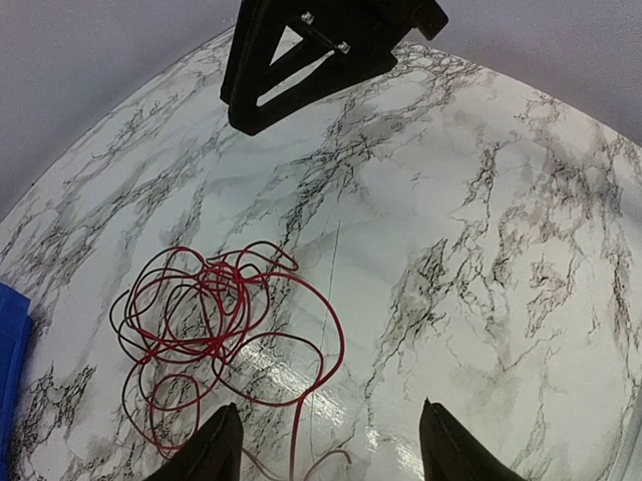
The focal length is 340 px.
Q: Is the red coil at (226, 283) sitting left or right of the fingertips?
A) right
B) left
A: B)
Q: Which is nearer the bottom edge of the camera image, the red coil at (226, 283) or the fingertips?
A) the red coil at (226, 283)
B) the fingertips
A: B)
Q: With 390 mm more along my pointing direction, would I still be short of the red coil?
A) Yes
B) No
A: B)
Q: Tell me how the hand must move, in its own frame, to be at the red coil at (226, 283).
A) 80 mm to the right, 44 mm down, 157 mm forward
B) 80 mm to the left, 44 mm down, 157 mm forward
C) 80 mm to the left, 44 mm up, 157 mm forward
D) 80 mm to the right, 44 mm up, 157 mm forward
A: B)
